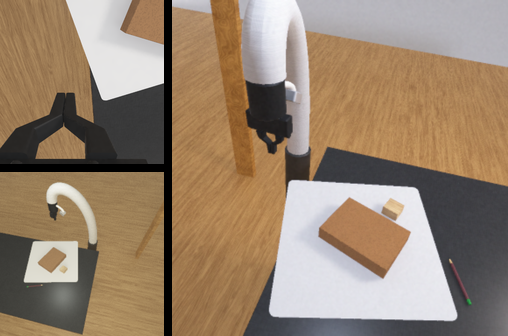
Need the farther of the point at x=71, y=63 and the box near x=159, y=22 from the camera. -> the point at x=71, y=63
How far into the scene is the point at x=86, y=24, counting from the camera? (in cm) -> 31.0 centimeters
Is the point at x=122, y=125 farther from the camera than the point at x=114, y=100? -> yes
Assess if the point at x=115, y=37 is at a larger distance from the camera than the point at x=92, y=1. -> yes
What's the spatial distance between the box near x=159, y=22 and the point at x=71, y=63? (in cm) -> 104.4 centimeters
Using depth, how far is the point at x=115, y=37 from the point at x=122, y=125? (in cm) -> 34.3 centimeters
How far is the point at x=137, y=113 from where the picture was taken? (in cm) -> 48.2 centimeters
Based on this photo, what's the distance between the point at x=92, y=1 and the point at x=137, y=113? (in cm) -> 39.4 centimeters
